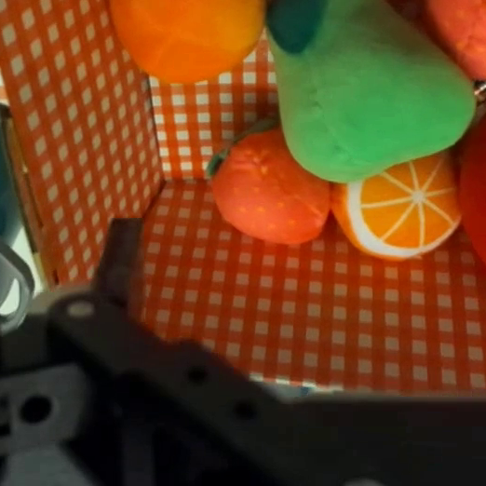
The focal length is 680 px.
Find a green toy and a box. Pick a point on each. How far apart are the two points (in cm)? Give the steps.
Green toy: pixel (377, 96), depth ≈ 22.5 cm
Box: pixel (323, 317), depth ≈ 28.5 cm
Gap in the image plane ≈ 8.7 cm
Depth gap = 28.5 − 22.5 = 6.0 cm
Total distance = √(gap in the image plane² + depth gap²) = √(8.7² + 6.0²) = 10.6 cm
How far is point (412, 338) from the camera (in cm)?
27.4
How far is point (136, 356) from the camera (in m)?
0.10
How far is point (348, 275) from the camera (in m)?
0.29
